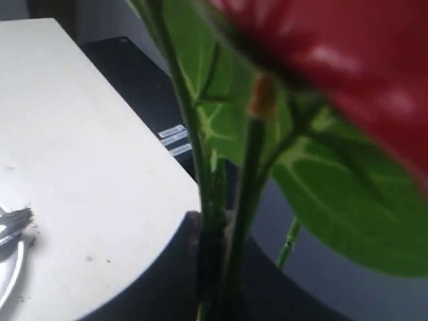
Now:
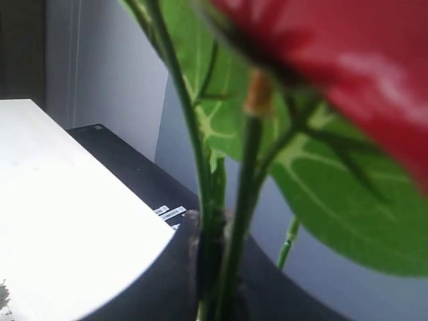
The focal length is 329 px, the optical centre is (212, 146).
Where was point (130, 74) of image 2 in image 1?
out of view
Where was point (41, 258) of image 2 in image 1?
[62, 192]
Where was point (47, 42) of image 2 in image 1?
out of view
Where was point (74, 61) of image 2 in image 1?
out of view
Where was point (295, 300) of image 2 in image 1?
on the gripper
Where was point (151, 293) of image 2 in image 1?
on the gripper
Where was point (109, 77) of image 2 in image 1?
out of view
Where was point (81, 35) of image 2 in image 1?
out of view
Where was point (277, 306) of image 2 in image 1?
on the gripper
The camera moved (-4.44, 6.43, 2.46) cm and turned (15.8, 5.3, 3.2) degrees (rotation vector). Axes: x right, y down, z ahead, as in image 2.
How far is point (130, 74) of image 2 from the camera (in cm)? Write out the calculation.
In image 1: out of view, so can't triangulate
Depth by eye ≈ 101.3 cm
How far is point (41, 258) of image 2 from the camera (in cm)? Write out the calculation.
In image 1: (62, 192)
Lens distortion: small
Corrected for the turn = (62, 192) rotated by (-15.8, -5.3, -3.2) degrees = (14, 307)
Shift in y = 307 − 258 = 49 px
Pixels from centre = 307 − 146 = 161 px
Depth = (focal length × move down − pixels from centre × move ahead) / shift = (329 × 6.43 − 161 × 2.46) / 49 = (2115.47 − 396.06) / 49 = 1719.41 / 49 = 35.1 cm
